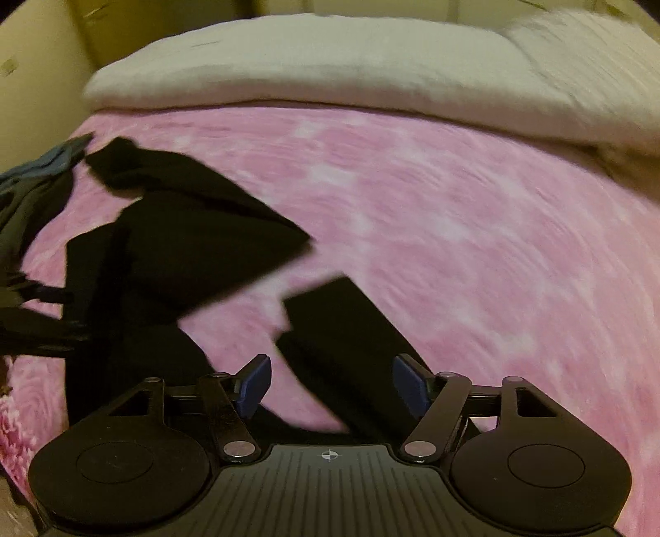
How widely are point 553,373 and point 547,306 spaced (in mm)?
77

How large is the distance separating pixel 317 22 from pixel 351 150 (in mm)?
471

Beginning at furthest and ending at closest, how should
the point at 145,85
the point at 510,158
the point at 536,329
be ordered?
the point at 145,85, the point at 510,158, the point at 536,329

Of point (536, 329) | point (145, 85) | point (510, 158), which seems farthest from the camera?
point (145, 85)

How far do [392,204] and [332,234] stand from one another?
8.7cm

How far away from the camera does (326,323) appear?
289 mm

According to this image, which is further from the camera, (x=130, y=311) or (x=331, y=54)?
(x=331, y=54)

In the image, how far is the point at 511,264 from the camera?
1.006 feet

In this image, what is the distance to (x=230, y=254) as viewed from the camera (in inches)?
13.31

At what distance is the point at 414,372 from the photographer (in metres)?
0.10

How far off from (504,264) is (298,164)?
0.30 metres

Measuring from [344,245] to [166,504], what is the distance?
0.32m

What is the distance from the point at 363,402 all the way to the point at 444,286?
156 mm

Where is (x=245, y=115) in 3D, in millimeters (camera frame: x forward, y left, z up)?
(513, 146, 329)

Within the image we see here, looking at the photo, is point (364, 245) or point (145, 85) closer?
point (364, 245)

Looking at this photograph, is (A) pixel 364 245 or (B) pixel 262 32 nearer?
(A) pixel 364 245

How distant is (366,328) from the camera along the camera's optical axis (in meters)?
0.29

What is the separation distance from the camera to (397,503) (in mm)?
44

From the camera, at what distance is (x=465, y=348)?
0.27 meters

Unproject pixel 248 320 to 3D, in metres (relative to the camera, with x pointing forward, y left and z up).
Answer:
(0.300, 0.072, -0.033)

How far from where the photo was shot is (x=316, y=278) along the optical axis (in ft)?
1.04

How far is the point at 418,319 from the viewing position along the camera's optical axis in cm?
28.7

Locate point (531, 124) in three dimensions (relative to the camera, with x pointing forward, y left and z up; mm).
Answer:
(401, -376, 291)
